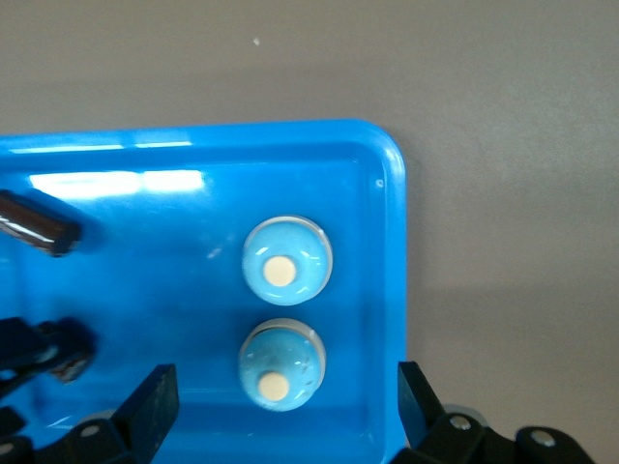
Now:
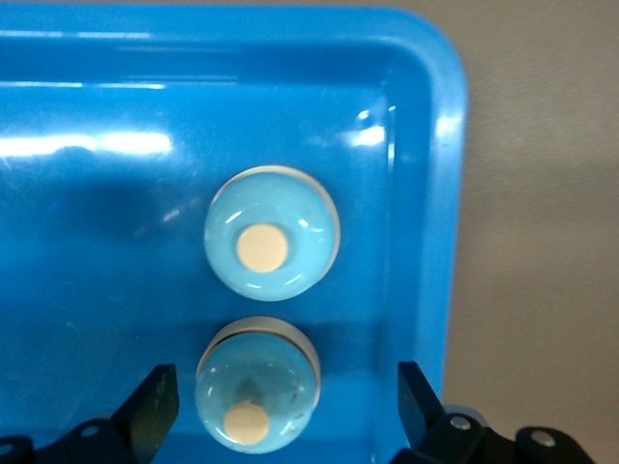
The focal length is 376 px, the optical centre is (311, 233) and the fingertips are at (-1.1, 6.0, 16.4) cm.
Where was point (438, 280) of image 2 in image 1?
[397, 289]
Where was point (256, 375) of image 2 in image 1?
[279, 356]
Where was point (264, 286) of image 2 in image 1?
[283, 296]
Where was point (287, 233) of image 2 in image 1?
[295, 261]
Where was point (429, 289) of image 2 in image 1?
[391, 295]
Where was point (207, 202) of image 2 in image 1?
[243, 241]
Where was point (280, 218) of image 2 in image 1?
[290, 252]
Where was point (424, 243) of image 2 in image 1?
[386, 264]
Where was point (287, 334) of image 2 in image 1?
[300, 329]
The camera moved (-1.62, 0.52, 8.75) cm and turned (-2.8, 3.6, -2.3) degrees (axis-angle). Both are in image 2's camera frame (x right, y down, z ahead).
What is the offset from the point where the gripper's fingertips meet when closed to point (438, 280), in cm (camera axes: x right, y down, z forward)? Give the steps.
In image 1: (397, 289)
Lens distortion: small
With the camera's turn undone = (397, 289) rotated by (2.8, -3.6, 2.3) degrees = (370, 273)
Disparity in x = 370 - 438 = -68 px
Pixels from centre = 370 - 311 = 59 px
Depth = (focal length × move right - pixels from centre × move ahead) / disparity = (376 × (-1.62) - 59 × 8.75) / (-68) = (-609.12 - 516.25) / (-68) = -1125.37 / (-68) = 16.5 cm
Right of the camera = (x - centre x) × depth / focal length = (438 - 311) × 16.5 / 376 = 5.6 cm
Down from the camera = (y - centre y) × depth / focal length = (280 - 233) × 16.5 / 376 = 2.1 cm
Offset = (right, down, depth) - fingertips = (5.6, 2.1, 16.5) - (-1.1, 6.0, 16.4) = (6.7, -3.9, 0.1) cm
Between the fingers? no
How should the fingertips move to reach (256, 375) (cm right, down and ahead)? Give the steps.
In image 1: (279, 356)
Lens distortion: small
With the camera's turn undone = (279, 356) rotated by (2.8, -3.6, 2.3) degrees = (251, 335)
Disparity in y = 335 - 375 = -40 px
Pixels from centre = 335 - 233 = 102 px
Depth = (focal length × move down - pixels from centre × move ahead) / disparity = (376 × 0.52 - 102 × 8.75) / (-40) = (195.52 - 892.5) / (-40) = -696.98 / (-40) = 17.4 cm
Right of the camera = (x - centre x) × depth / focal length = (256 - 311) × 17.4 / 376 = -2.5 cm
Down from the camera = (y - centre y) × depth / focal length = (375 - 233) × 17.4 / 376 = 6.6 cm
Offset = (right, down, depth) - fingertips = (-2.5, 6.6, 17.4) - (-1.1, 6.0, 16.4) = (-1.4, 0.6, 1.0) cm
Between the fingers? maybe
